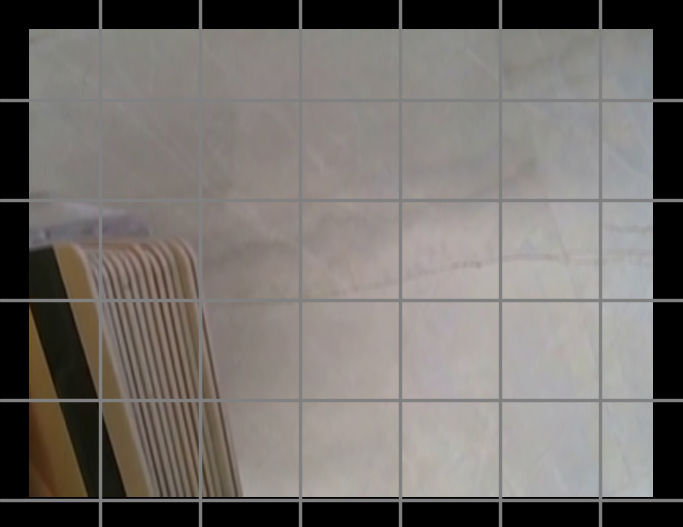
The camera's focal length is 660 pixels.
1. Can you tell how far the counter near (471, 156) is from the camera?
Around 16.1 cm.
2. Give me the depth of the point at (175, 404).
About 8.4 cm from the camera.
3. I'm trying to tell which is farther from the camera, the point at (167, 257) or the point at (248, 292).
It would be the point at (248, 292).
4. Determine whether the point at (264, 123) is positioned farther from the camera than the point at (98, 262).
Yep.
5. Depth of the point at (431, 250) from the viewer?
Depth: 16.3 cm.
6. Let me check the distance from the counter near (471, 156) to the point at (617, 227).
I get 4.3 cm.
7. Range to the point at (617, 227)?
Around 17.4 cm.
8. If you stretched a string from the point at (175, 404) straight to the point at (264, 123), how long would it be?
It's about 8.1 cm.
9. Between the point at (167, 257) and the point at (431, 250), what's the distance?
The distance is about 9.2 cm.
